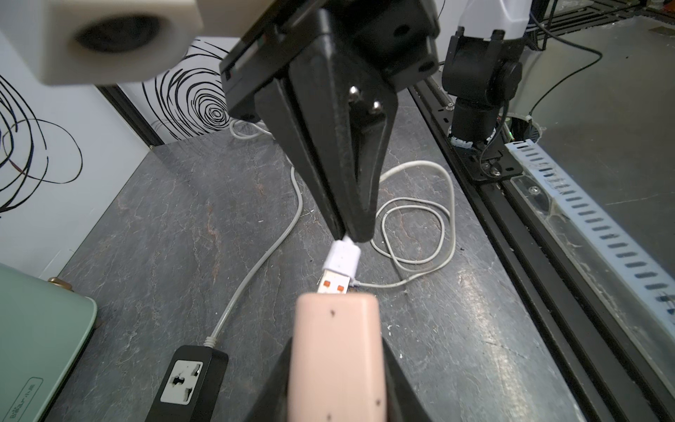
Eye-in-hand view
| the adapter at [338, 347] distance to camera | 65 millimeters. |
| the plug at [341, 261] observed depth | 107 millimeters. |
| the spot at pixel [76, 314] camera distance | 307 millimeters. |
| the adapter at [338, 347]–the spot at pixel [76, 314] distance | 425 millimeters. |
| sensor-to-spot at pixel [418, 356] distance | 235 millimeters. |
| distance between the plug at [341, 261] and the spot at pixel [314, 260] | 227 millimeters. |
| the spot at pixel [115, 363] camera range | 298 millimeters. |
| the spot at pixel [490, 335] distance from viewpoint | 232 millimeters. |
